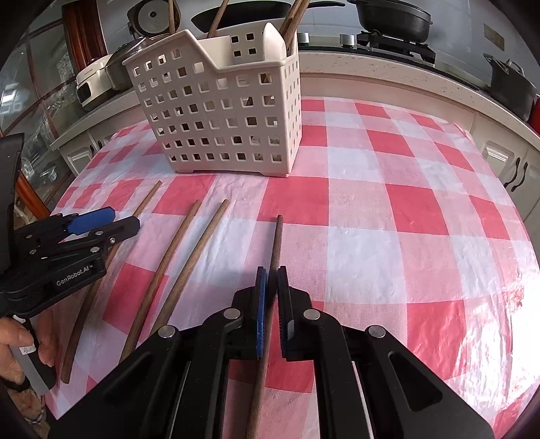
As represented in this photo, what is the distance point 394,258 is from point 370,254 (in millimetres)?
19

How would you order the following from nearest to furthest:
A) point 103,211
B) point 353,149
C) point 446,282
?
point 446,282 < point 103,211 < point 353,149

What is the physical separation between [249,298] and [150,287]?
0.302 feet

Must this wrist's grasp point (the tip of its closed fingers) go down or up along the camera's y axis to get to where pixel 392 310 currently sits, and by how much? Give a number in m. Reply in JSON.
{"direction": "down", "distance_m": 0.018}

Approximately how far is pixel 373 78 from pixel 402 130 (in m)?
0.12

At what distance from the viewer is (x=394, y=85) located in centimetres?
27.1

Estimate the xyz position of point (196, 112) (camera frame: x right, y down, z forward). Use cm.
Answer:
(-6.4, -9.5, 15.3)

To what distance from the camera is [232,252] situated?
5.83 inches

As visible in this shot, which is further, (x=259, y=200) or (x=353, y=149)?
(x=353, y=149)

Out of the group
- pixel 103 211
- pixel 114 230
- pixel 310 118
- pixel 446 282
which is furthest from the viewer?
pixel 310 118

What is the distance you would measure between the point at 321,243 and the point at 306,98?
314 millimetres

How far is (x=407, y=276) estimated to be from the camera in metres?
0.12

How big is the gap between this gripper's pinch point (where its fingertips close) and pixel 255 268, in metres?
0.02

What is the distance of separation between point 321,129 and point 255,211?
159mm

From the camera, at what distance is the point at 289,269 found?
135mm

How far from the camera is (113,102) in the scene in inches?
14.29

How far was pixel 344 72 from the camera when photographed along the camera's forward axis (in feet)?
0.90

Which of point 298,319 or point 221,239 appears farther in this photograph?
point 221,239

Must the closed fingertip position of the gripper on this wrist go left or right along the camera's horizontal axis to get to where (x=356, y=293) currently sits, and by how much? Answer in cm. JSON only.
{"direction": "right", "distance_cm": 5.3}

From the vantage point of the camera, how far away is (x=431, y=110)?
280 millimetres

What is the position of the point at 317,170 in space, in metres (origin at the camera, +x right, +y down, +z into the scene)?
(0.045, -0.052, 0.196)

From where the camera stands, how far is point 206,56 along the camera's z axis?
10.8 cm

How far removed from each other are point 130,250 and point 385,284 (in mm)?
210

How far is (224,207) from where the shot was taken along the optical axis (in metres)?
0.17

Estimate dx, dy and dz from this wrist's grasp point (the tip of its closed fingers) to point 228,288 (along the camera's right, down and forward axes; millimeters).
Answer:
(-29, 6, 1)

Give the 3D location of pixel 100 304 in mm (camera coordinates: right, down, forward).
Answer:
(-151, 72, 126)

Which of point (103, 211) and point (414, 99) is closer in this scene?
point (103, 211)
